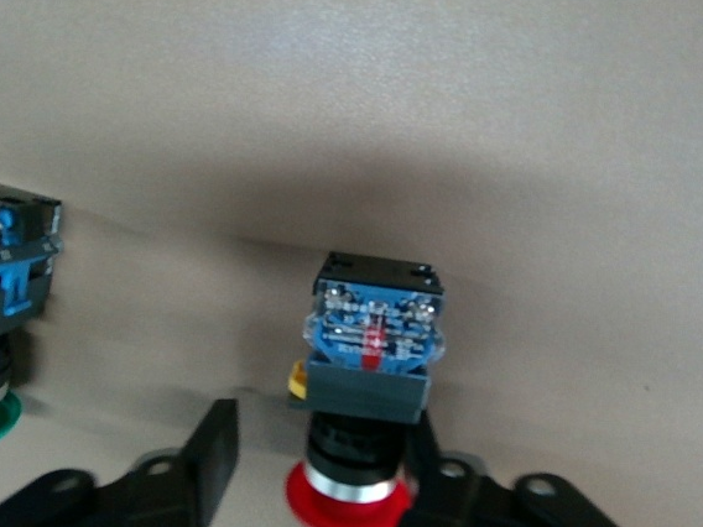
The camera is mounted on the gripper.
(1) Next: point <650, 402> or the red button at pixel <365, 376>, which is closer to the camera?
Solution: red button at pixel <365, 376>
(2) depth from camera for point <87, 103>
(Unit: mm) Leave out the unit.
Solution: 138
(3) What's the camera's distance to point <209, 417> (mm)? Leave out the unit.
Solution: 144
